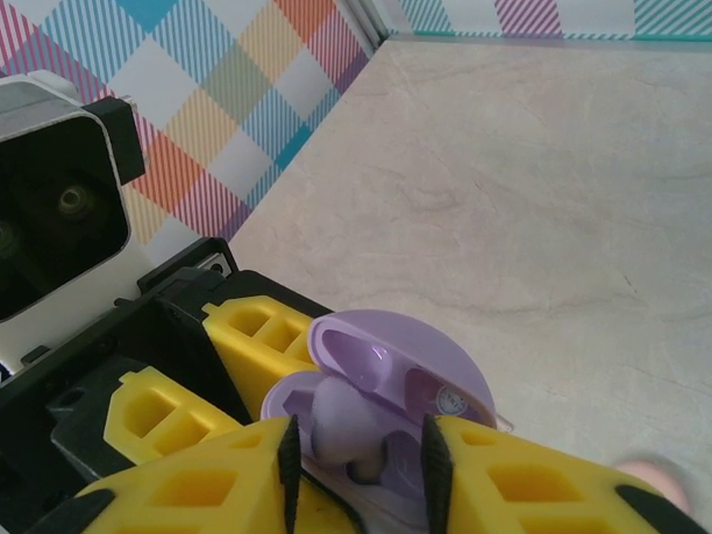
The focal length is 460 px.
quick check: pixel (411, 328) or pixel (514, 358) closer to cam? pixel (411, 328)
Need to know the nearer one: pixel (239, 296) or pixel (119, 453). pixel (119, 453)
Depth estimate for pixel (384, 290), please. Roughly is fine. 51 cm
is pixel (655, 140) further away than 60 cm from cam no
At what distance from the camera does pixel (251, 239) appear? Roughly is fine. 69 cm
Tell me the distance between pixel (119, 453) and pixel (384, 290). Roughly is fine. 42 cm
